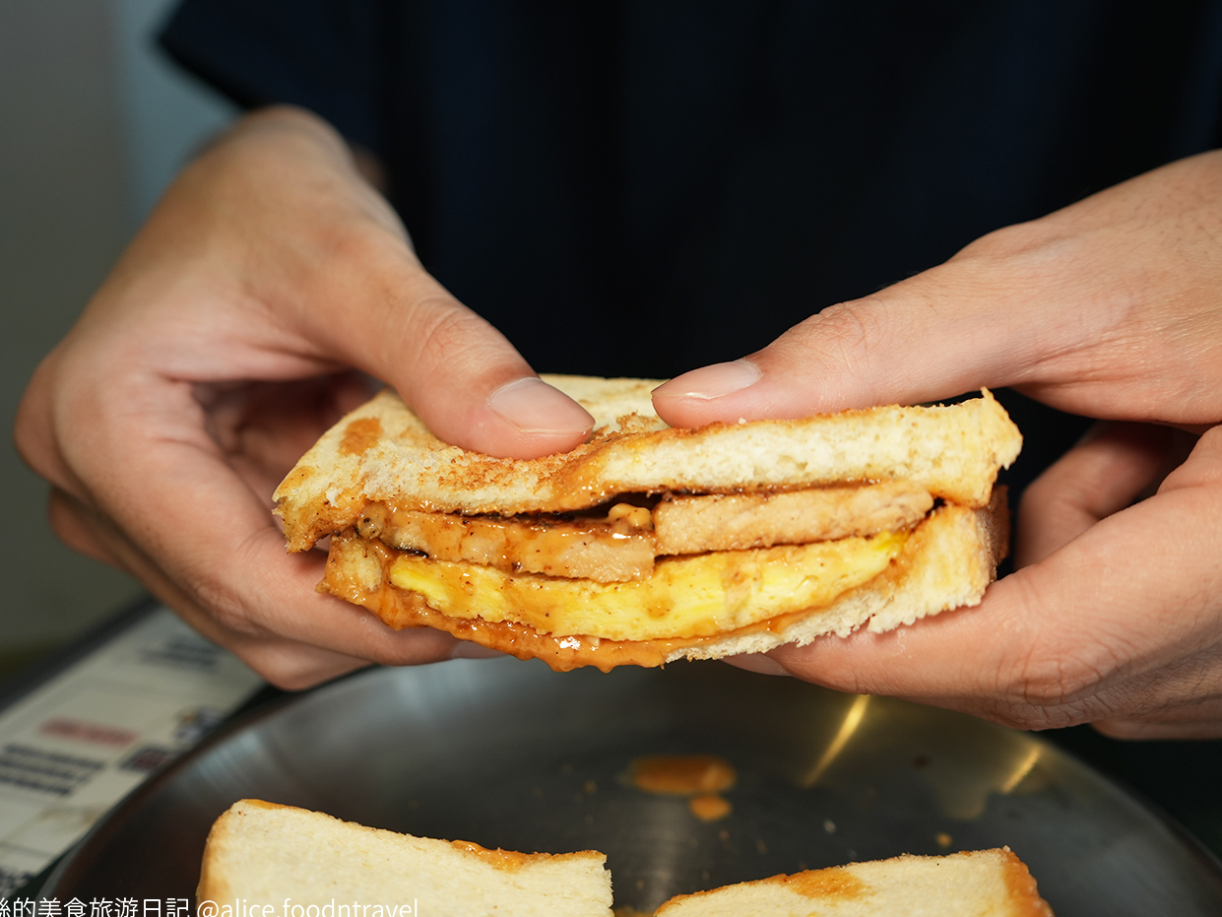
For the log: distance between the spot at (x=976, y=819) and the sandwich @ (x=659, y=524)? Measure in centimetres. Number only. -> 7
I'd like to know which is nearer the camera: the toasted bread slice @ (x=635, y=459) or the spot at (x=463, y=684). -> toasted bread slice @ (x=635, y=459)
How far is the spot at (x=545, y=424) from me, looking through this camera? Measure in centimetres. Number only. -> 16
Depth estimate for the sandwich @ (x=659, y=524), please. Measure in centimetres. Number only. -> 16
